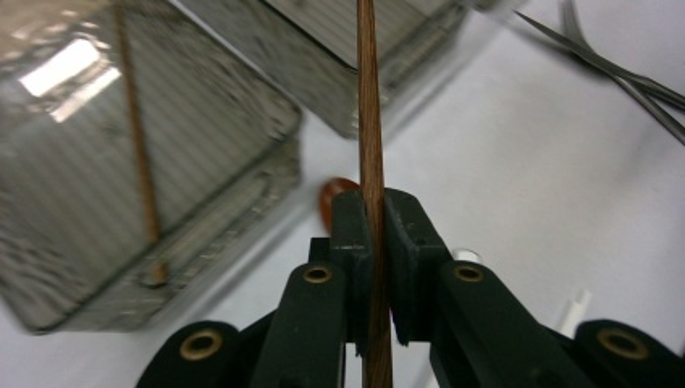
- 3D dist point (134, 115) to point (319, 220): 160 mm.
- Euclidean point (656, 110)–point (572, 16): 113 mm.
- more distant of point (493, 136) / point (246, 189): Point (493, 136).
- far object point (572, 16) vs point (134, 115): Point (572, 16).
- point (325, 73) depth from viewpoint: 222 mm.
